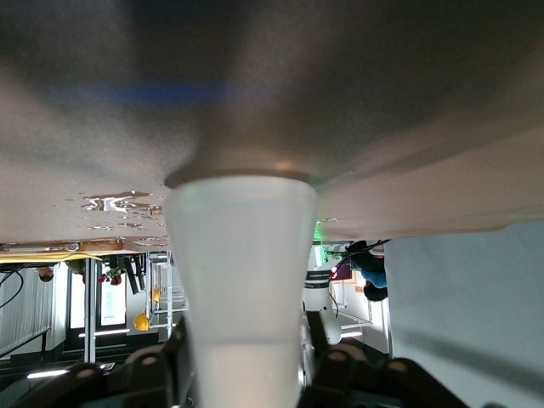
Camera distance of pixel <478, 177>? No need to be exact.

about 16 centimetres

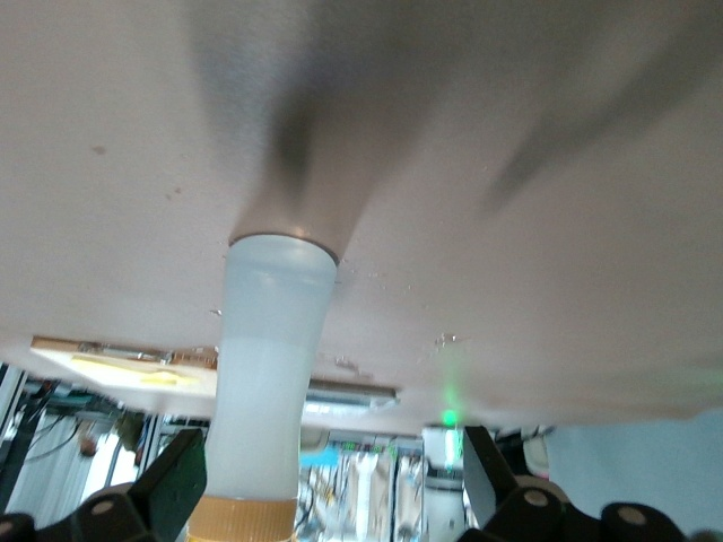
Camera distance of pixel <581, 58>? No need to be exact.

about 13 centimetres

